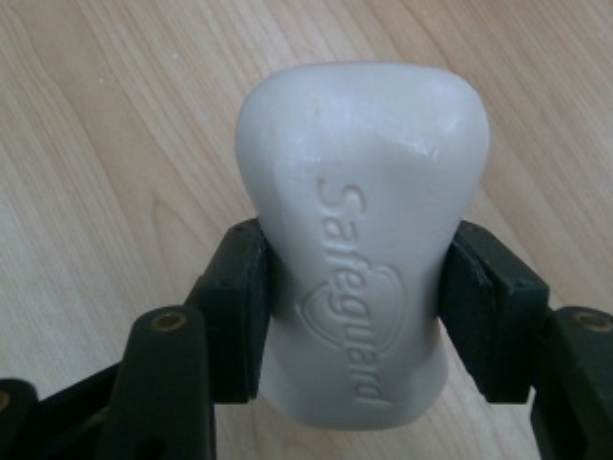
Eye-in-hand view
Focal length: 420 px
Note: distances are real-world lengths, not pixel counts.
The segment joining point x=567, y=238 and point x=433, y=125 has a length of 4.5 inches.
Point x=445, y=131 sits 3.0 inches from the camera.
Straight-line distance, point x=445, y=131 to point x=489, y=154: 3.9 inches.
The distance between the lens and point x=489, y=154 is 6.4 inches.
